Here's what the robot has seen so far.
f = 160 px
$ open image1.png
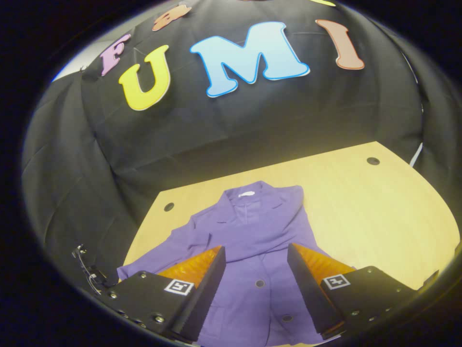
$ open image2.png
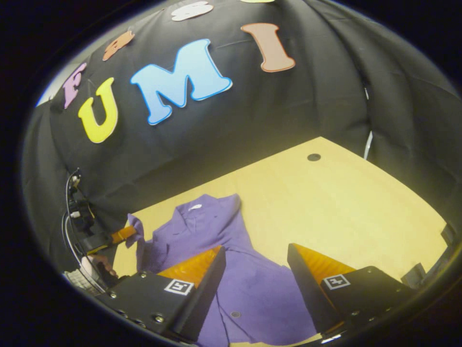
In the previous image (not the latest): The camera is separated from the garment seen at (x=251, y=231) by three hundred sixty-four millimetres.
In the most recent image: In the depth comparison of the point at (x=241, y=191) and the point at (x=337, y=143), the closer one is the point at (x=241, y=191).
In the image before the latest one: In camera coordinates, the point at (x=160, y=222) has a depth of five hundred seventy-three millimetres.
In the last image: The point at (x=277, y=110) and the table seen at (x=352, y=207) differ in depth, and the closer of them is the table seen at (x=352, y=207).
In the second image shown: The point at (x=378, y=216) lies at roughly two hundred sixteen millimetres from the camera.
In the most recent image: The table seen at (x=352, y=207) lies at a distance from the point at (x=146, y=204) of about eight hundred ninety-five millimetres.
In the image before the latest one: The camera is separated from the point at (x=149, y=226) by five hundred seventy-three millimetres.
